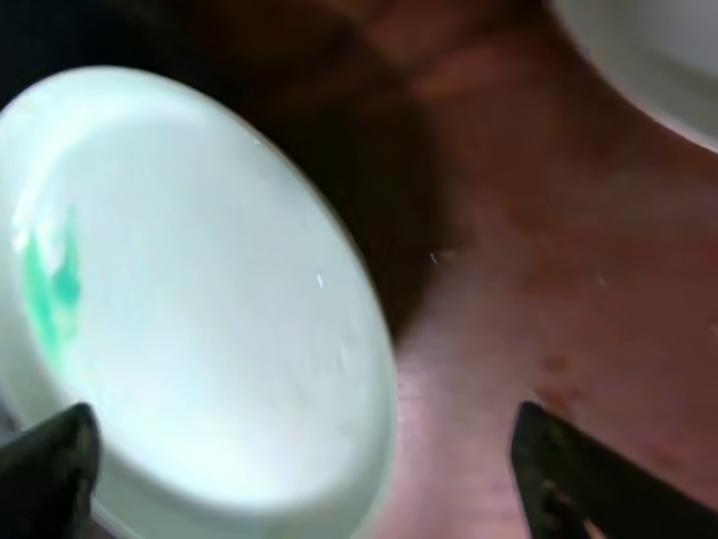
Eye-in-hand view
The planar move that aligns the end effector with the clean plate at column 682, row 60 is 10 cm right and 7 cm up.
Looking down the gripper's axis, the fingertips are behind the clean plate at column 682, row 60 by 6 cm.
